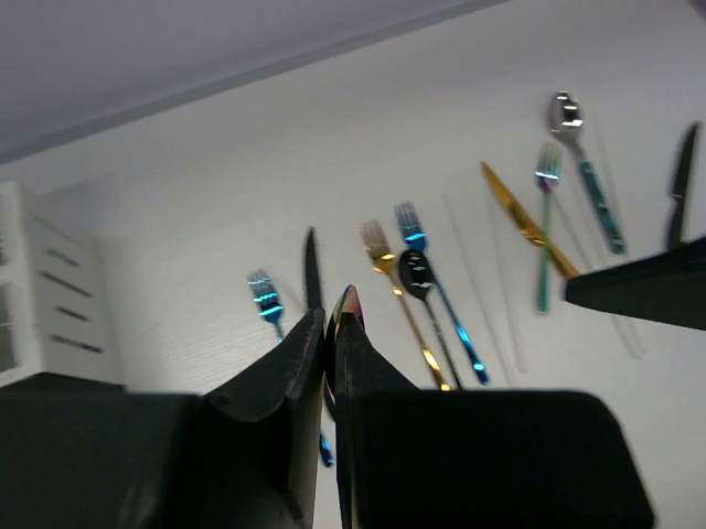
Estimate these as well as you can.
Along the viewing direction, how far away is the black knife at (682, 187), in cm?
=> 49.7
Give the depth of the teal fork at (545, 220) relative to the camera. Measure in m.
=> 0.493
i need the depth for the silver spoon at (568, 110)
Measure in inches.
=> 20.9
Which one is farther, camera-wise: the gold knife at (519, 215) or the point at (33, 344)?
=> gold knife at (519, 215)
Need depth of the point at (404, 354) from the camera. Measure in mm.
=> 450
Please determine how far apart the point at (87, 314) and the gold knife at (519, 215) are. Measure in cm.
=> 47.3
